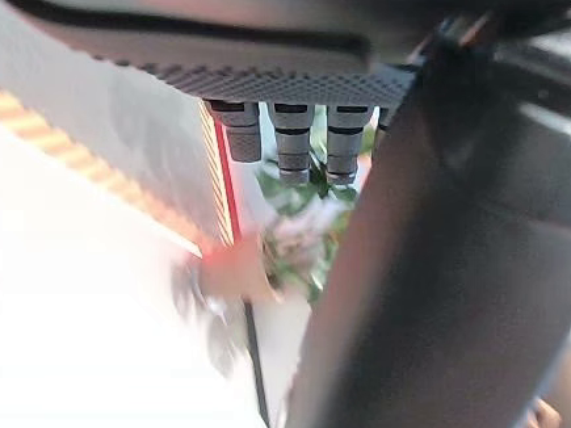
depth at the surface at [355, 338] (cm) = 8
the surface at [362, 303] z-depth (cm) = 7
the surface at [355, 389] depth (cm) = 8
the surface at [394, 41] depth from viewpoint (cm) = 6
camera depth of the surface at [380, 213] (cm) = 7
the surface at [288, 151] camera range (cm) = 16
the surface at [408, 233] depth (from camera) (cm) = 6
